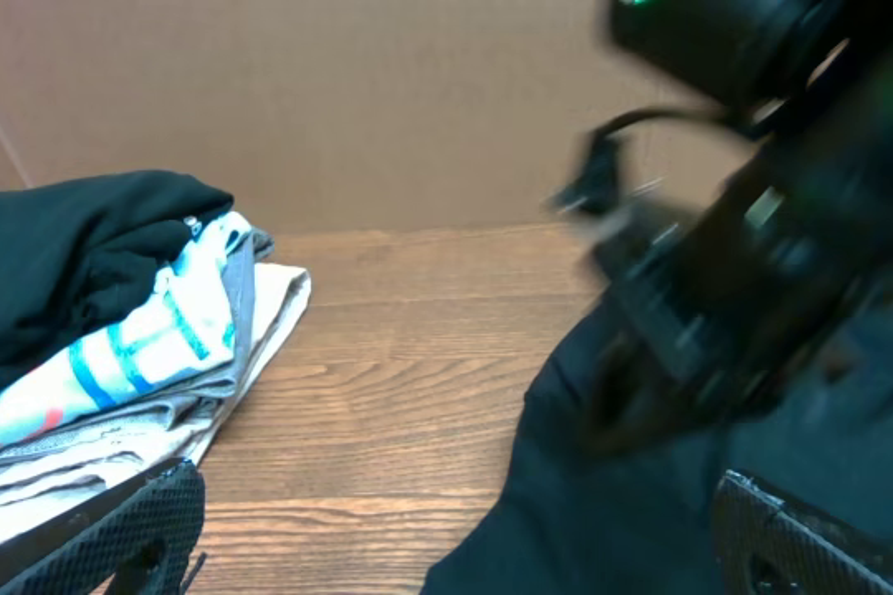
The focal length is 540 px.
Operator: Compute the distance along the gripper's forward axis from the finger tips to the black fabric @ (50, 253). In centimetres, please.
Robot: 22.6
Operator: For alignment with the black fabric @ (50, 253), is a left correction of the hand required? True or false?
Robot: true
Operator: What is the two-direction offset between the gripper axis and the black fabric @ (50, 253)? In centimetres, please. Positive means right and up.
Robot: [-24.6, -4.3]
